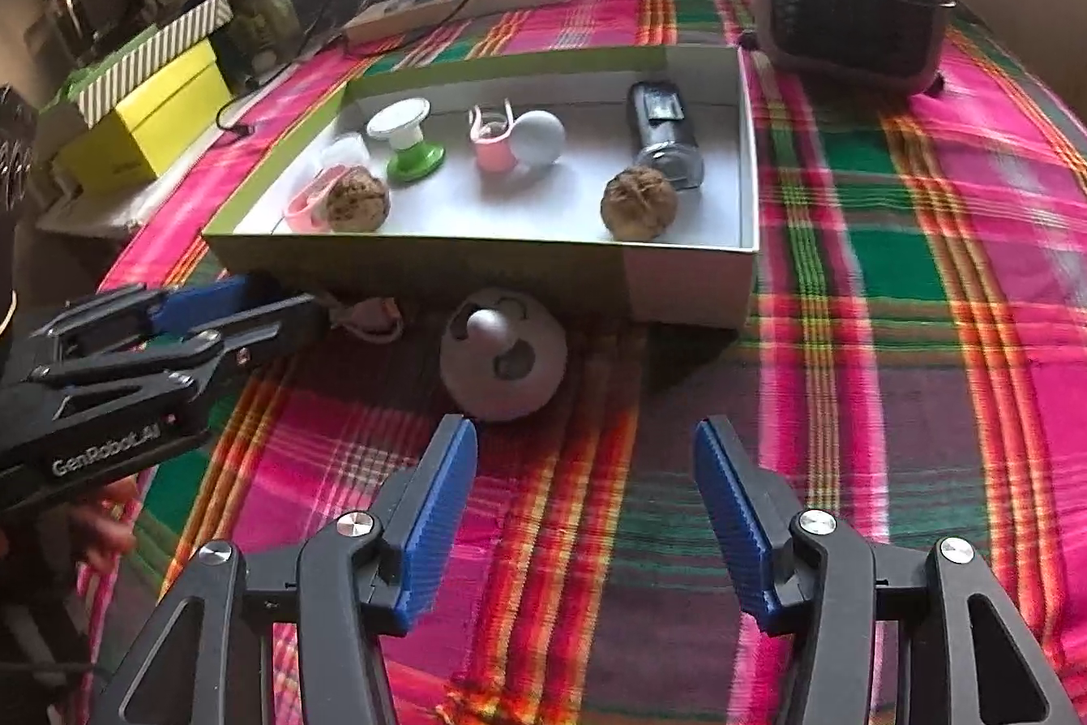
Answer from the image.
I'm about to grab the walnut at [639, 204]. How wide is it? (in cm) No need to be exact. Maybe 3 centimeters.
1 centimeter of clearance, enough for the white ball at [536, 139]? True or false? False.
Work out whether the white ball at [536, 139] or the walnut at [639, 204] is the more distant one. The more distant is the white ball.
